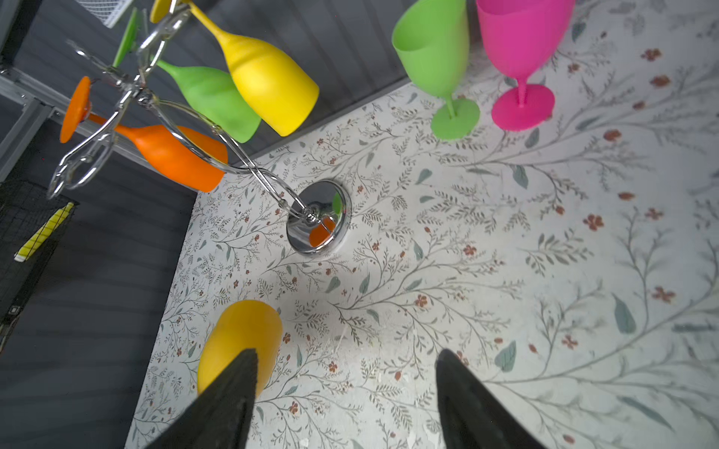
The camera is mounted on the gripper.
Which is further into the scene, the surface at (469, 204) or the surface at (319, 205)?
Answer:
The surface at (319, 205)
Which is further into the scene, the surface at (326, 272) or the surface at (576, 158)?
Answer:
The surface at (326, 272)
Which is further into the scene, the surface at (282, 66) or the surface at (393, 318)?
Answer:
The surface at (393, 318)
